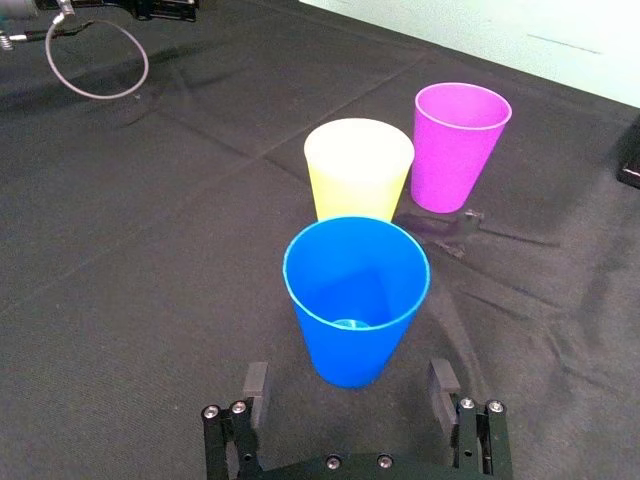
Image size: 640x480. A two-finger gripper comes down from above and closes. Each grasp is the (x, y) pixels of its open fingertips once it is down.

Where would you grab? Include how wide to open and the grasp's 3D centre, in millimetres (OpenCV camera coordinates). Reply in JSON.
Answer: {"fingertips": [[267, 292], [440, 312]], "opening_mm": 84, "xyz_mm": [14, 27, 191]}

